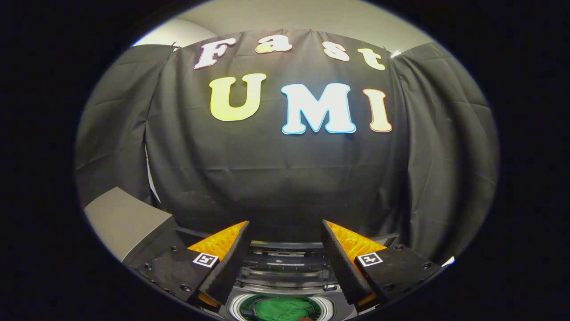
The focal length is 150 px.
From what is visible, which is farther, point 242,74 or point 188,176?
point 188,176

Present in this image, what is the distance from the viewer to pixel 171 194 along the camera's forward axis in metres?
0.697

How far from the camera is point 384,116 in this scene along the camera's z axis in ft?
2.077

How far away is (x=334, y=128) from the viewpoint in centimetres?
65.1

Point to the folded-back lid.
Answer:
(285, 258)

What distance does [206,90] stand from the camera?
63.4cm

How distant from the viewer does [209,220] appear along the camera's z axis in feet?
2.543

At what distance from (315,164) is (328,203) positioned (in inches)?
9.96

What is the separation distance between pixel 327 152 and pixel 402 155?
0.450m

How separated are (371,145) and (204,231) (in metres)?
1.202

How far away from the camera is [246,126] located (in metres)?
0.684

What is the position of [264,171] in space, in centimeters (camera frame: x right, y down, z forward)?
(-12.1, 2.7, 70.5)

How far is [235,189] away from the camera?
72.9cm

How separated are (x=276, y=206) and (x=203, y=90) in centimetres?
86.9

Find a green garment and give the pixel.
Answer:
(281, 309)

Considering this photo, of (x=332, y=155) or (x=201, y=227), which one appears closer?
(x=332, y=155)

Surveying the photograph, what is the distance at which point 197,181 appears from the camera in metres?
0.730

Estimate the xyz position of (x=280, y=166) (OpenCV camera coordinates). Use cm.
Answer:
(-4.0, 0.2, 69.7)
